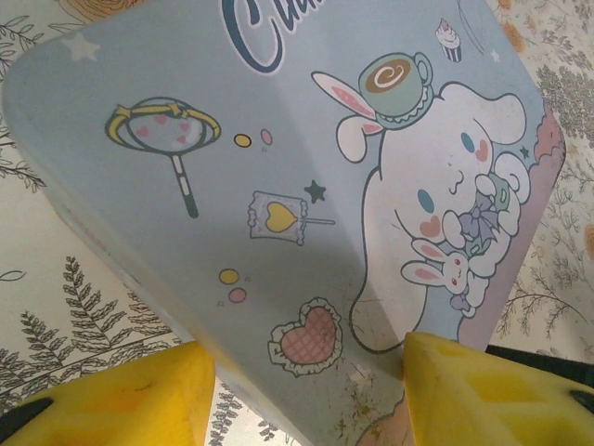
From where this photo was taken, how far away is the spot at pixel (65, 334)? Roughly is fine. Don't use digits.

one hundred nineteen millimetres

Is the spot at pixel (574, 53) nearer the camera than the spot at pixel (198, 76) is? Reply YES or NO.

NO

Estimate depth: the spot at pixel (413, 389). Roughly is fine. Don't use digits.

eighty millimetres

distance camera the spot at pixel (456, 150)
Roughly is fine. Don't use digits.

one hundred twenty-one millimetres

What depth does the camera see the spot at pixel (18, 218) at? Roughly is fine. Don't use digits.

one hundred nineteen millimetres

